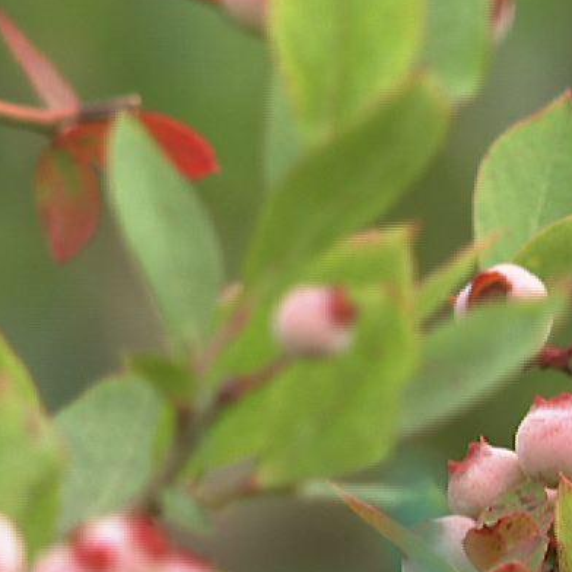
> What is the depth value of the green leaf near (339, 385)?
approximately 32.8 centimeters
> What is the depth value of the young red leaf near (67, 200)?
approximately 55.4 centimeters
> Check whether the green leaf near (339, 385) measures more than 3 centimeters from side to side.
no
